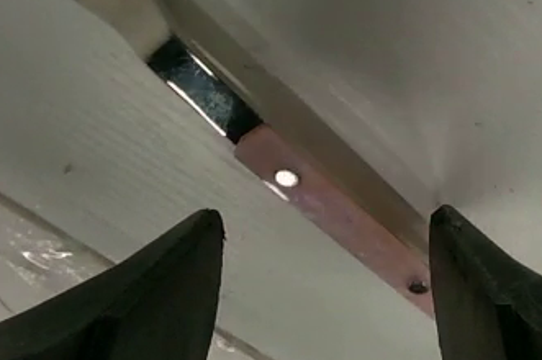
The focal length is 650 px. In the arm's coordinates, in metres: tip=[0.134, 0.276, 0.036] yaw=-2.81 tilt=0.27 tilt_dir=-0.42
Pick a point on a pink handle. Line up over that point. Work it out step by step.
Pink handle: at (262, 149)
Where the gripper would land: (329, 201)
Offset right in the picture ≈ -0.014 m
Offset up in the picture ≈ 0.014 m
Picture right, in the arm's axes = (cos(yaw), sin(yaw)) = (cos(-2.81), sin(-2.81)) = (-0.946, -0.326)
Picture up, in the arm's axes = (-sin(yaw), cos(yaw)) = (0.326, -0.946)
Move = offset right * picture right + offset up * picture up = -0.014 * (-0.946, -0.326) + 0.014 * (0.326, -0.946) = (0.018, -0.009) m
Target = tip + move = (0.134, 0.276) + (0.018, -0.009) = (0.152, 0.267) m
Distance to move = sqrt(0.018^2 + (-0.009)^2) = 0.02012 m
Lined up before the move (within 0.02 m)? 0.02012 >= 0.02, so no
